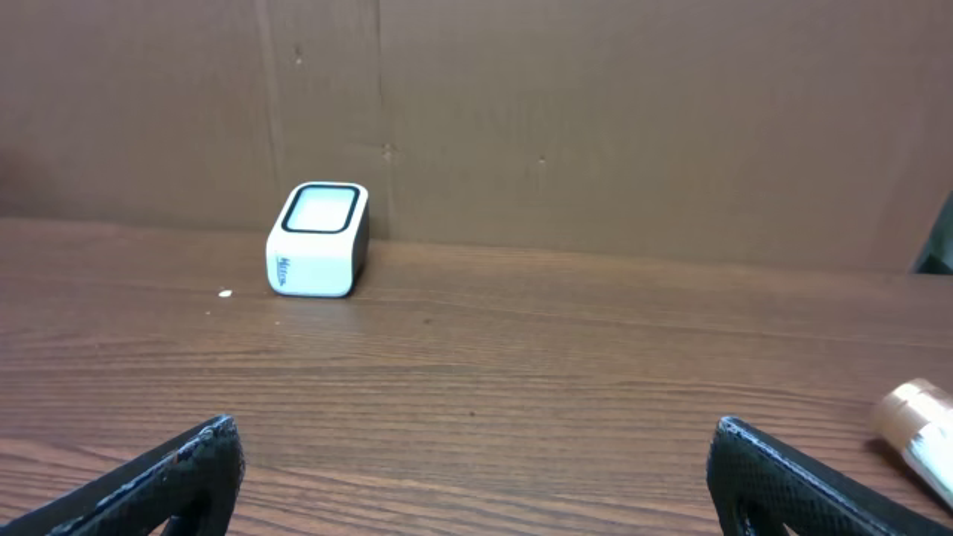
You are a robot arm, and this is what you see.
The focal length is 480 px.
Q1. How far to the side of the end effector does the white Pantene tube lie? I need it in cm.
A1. Right by 28.7 cm

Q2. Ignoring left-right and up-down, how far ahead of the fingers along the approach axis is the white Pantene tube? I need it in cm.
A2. 17.5 cm

